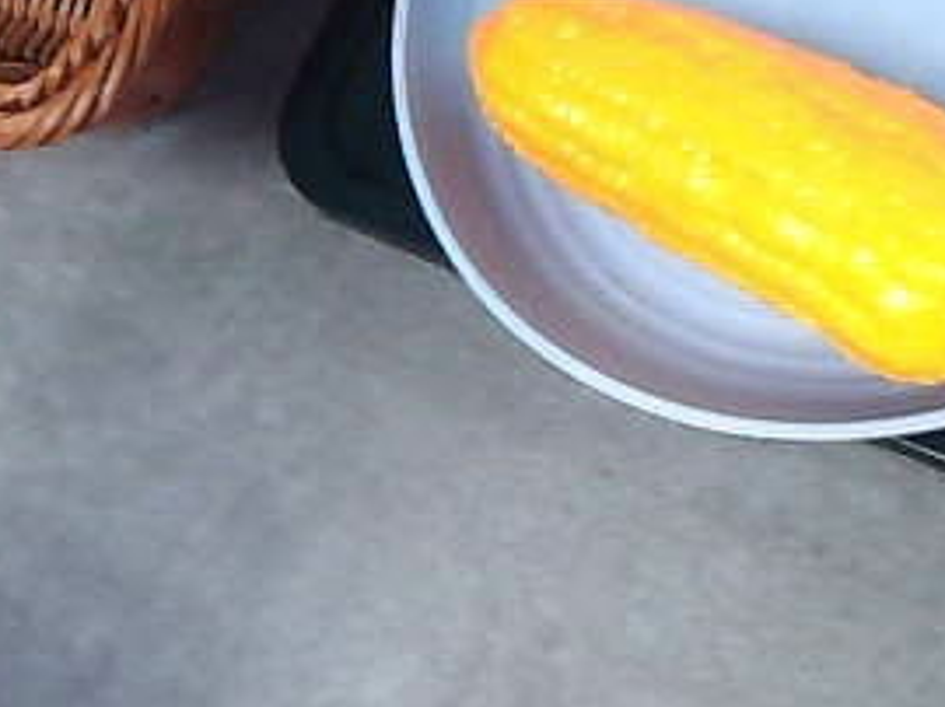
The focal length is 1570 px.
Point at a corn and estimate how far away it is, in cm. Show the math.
Pixel: (817, 183)
Opposite edges: (716, 272), (828, 58)
Apparent size = sqrt((828 - 716)**2 + (272 - 58)**2) = 242 px
Real size ~ 4.5 cm
Depth = focal length * real size / apparent size = 1570 * 4.5 / 242 = 29.2 cm
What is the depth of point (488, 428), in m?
0.353
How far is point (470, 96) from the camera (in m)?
0.352
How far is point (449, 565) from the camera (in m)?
0.349
